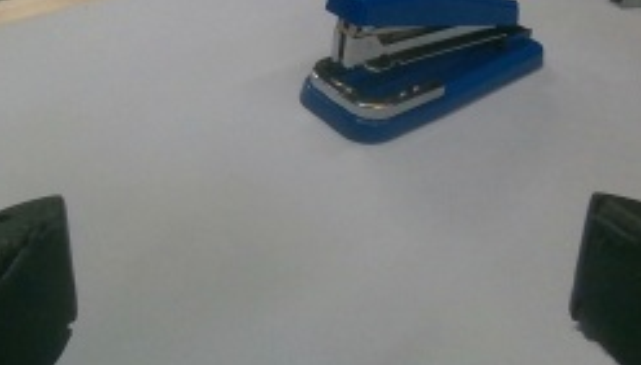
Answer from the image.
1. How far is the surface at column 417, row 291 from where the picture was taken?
19.4 cm
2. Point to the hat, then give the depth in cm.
no hat visible
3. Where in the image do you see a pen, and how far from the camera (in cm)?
can't see any pen
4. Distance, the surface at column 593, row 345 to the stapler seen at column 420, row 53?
14.7 cm
